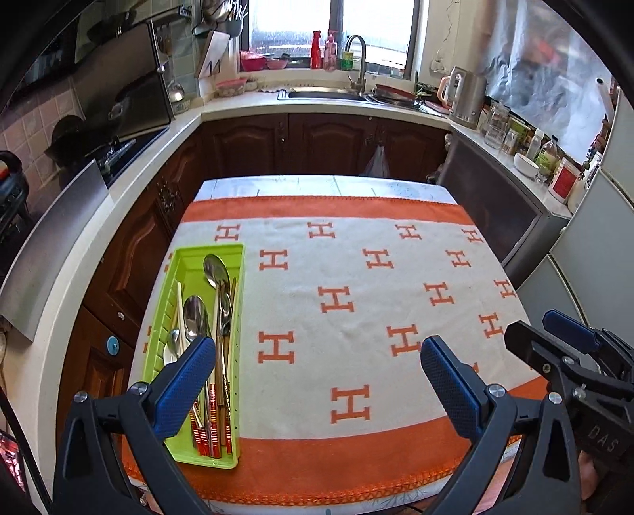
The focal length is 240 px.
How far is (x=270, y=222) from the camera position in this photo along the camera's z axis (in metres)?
0.46

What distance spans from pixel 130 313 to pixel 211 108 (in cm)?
84.5

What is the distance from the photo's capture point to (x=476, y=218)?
0.81 metres

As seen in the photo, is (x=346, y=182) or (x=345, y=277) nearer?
(x=345, y=277)

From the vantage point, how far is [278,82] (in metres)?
1.09

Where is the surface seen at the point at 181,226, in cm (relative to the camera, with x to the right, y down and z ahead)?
(-27.7, -8.7, 44.4)

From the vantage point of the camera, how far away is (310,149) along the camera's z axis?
0.94 metres

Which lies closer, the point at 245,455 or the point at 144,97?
the point at 245,455

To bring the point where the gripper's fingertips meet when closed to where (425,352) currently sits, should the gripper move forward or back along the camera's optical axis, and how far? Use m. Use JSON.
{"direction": "back", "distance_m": 0.026}

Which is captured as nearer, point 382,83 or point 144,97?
point 144,97

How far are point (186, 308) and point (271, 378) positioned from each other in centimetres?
14.8

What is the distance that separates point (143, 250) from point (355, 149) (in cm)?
88.9

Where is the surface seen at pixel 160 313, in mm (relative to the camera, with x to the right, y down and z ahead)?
(-207, 61, 275)

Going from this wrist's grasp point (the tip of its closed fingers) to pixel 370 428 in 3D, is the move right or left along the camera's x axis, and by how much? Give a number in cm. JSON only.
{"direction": "right", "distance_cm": 6.5}

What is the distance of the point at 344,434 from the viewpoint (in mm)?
234

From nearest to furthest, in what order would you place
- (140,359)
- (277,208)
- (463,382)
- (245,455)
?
(463,382)
(245,455)
(140,359)
(277,208)

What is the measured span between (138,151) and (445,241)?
0.83m

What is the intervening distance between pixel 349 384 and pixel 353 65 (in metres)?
1.57

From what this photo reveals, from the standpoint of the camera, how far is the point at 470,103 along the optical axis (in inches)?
30.73

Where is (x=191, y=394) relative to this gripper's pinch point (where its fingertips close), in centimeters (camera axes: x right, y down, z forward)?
(-5.1, 1.8, -4.8)

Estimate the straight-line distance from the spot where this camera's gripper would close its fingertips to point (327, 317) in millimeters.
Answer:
208

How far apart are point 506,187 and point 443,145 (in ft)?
1.45

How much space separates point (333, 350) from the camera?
0.30 meters

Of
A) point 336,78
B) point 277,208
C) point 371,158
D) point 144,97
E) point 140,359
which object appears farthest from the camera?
point 336,78

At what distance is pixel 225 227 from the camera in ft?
1.45

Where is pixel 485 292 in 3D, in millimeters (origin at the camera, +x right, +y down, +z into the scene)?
(317, 45, 373)

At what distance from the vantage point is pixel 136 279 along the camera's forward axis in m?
0.45
